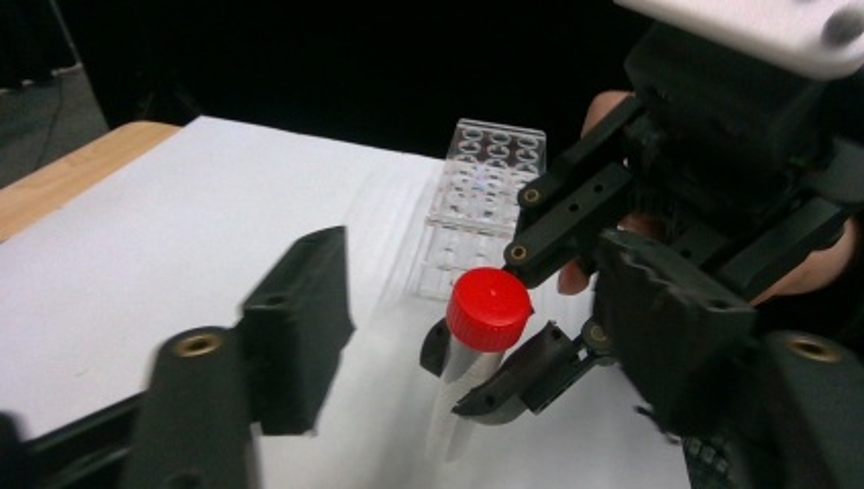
How wide is the red cap seen at 490,300, so I know how far to open the claw? Give it in millimeters. A rough figure will do. Digits only.
=> 20
What is the distance between the camera and the red cap seen at 490,300? Give it in millimeters. A rough figure will do. Digits only.
=> 117
